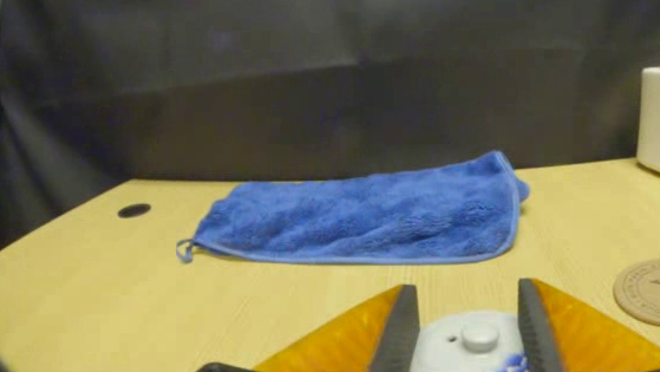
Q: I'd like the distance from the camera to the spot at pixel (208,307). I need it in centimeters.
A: I'd say 29.8 centimeters.
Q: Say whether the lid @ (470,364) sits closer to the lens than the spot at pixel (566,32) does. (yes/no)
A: yes
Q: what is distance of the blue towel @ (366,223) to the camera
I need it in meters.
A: Close to 0.371 meters.
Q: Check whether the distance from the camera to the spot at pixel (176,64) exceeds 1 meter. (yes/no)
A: no
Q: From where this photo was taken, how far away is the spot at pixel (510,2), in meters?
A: Estimated at 0.414 meters.
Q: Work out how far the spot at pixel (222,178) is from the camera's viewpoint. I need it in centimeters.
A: It's 62.9 centimeters away.
